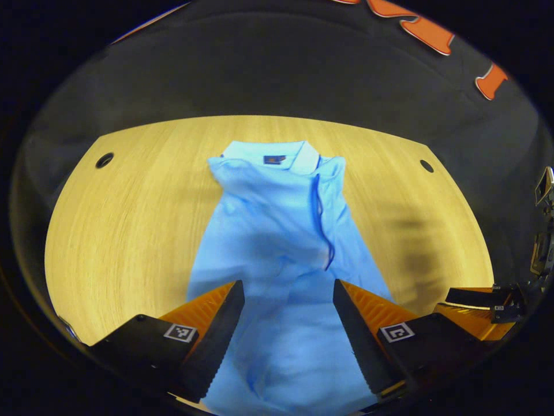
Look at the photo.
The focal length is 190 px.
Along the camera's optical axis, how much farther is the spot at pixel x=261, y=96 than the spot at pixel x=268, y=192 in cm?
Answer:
8.8
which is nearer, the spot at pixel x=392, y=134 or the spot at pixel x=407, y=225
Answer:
spot at pixel x=407, y=225
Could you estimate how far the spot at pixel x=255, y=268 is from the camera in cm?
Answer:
20.9
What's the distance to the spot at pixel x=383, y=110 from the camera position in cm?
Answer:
38.1
